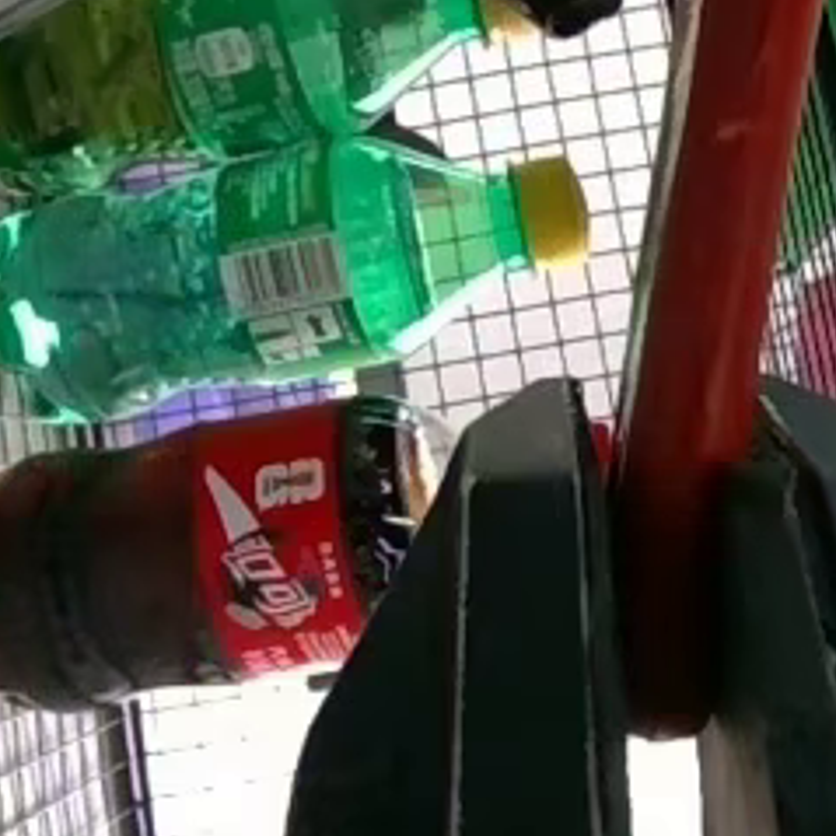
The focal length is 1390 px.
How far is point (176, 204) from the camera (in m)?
0.36
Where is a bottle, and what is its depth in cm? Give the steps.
Position in the image: (299, 260)
Edge pixels: (257, 158), (306, 376)
Size in pixels = √((306 - 257)² + (376 - 158)²) = 223 px
Physical size ≈ 5.8 cm
Depth = focal length × physical size / size in pixels = 1390 × 5.8 / 223 = 36.2 cm
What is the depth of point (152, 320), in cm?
35.7
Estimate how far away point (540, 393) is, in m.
0.09
